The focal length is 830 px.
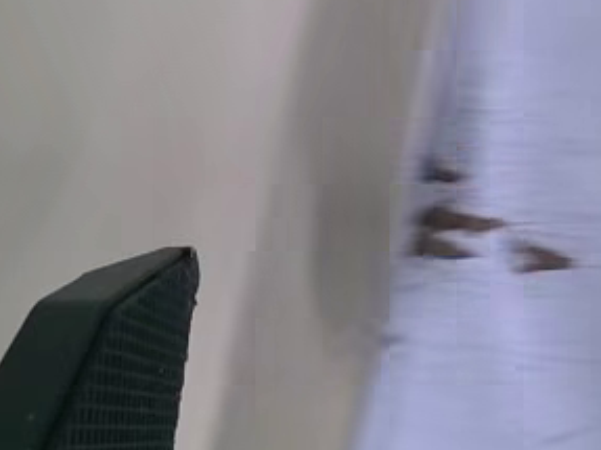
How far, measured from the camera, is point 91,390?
7.0cm

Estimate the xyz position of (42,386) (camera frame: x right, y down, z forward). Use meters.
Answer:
(-0.021, 0.013, 0.069)

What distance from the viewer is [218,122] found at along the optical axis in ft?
0.465

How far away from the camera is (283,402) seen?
13.8cm

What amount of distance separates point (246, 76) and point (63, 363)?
0.265 ft

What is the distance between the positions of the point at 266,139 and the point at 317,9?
2.4 cm

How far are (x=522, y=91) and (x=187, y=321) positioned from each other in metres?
0.075

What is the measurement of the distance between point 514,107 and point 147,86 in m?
0.063

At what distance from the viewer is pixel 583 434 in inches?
5.31

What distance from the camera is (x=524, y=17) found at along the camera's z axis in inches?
5.62

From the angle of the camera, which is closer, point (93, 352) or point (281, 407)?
point (93, 352)

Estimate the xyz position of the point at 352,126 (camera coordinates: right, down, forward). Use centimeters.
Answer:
(0.9, -1.7, 14.1)

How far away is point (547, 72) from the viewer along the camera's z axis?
142 millimetres

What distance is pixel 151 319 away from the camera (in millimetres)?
87

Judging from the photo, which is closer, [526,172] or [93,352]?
[93,352]

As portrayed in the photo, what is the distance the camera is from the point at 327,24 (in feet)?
0.467

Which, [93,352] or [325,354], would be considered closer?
[93,352]

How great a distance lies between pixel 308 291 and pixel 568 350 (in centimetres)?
4.5

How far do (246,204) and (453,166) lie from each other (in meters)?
0.036

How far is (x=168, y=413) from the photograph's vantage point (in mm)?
93

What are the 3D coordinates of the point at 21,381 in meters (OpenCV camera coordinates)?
(-0.023, 0.013, 0.070)
